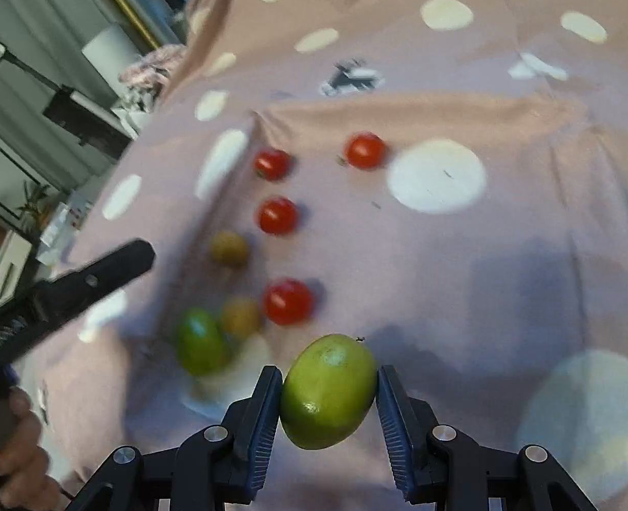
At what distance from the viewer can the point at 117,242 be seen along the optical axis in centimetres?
30.8

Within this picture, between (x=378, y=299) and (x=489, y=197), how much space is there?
98 mm

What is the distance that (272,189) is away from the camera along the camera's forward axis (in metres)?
0.25

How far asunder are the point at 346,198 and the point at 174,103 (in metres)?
0.42

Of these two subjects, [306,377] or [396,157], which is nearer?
[306,377]

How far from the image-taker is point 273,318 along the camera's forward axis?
6.59 inches

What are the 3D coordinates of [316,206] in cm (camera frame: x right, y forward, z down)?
(0.2, 22.6, -3.5)

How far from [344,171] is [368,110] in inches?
2.20

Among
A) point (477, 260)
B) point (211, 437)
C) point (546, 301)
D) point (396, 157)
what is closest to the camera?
point (211, 437)

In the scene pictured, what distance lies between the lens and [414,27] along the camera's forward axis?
31.7cm

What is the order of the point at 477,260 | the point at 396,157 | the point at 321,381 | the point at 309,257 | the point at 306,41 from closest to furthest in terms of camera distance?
the point at 321,381 < the point at 477,260 < the point at 309,257 < the point at 396,157 < the point at 306,41

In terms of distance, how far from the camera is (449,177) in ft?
0.65

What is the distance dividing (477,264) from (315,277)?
0.316 feet

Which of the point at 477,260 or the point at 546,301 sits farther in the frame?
the point at 477,260

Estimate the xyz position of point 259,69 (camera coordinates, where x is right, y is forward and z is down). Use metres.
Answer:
(-0.084, 0.414, -0.283)

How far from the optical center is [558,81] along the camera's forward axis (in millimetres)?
178

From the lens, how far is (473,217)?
0.17 m

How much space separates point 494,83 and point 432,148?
0.11m

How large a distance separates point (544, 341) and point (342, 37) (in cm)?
45.0

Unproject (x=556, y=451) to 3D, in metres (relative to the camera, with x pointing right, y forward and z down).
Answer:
(0.102, 0.084, 0.079)

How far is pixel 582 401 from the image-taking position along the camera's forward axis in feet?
0.28

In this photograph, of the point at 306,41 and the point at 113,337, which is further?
the point at 306,41

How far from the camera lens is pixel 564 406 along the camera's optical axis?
9.1 cm
